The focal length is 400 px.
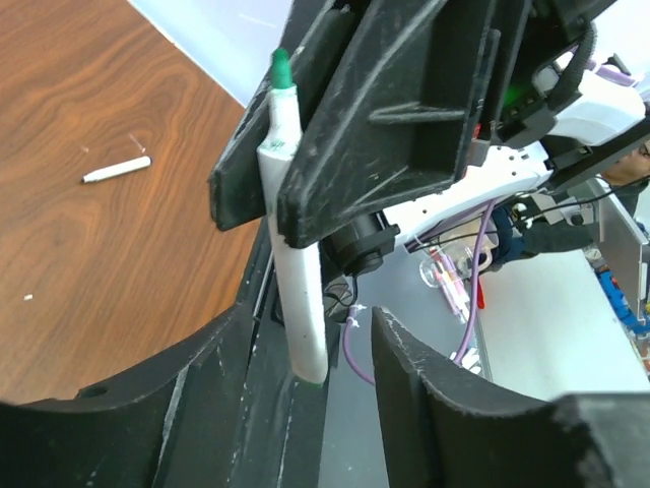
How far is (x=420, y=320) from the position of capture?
734mm

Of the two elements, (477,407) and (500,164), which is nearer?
(477,407)

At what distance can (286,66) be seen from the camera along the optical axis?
0.086m

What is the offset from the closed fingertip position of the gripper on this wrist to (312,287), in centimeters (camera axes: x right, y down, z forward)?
(0.3, -1.4, -4.6)

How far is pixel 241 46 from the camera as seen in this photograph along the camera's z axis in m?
0.633

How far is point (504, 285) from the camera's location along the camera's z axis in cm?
291.9

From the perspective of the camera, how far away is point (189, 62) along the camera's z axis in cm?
58.9

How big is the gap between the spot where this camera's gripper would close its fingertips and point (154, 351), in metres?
0.256

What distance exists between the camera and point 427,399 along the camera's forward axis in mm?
70

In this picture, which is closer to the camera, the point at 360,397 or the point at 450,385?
the point at 450,385

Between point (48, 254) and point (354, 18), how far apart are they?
324mm

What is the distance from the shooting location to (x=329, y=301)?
0.537 metres

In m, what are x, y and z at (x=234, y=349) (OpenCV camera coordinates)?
(-0.029, 0.030, 0.116)

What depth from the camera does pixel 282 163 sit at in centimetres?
8.4

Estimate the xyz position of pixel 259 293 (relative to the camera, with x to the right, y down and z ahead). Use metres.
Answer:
(-0.086, 0.055, 0.475)

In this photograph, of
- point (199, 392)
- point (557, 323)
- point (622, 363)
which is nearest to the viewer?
point (199, 392)

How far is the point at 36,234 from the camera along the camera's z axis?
0.318 meters

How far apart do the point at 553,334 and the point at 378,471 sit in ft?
7.812

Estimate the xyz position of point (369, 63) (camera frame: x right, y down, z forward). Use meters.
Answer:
(0.009, -0.043, 0.092)

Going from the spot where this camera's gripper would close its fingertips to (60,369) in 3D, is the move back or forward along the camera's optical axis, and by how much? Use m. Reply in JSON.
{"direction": "forward", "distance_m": 0.139}

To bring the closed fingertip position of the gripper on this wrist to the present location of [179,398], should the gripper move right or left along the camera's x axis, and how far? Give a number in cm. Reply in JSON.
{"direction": "left", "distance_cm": 2.1}

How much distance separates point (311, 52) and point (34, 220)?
329 millimetres

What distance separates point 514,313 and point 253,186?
2951mm

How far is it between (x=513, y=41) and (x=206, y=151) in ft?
1.500

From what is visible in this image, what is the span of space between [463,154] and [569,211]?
2.691 feet

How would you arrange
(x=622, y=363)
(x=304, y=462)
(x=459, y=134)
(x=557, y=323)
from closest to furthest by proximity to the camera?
(x=459, y=134)
(x=304, y=462)
(x=622, y=363)
(x=557, y=323)

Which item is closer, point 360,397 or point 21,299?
point 21,299
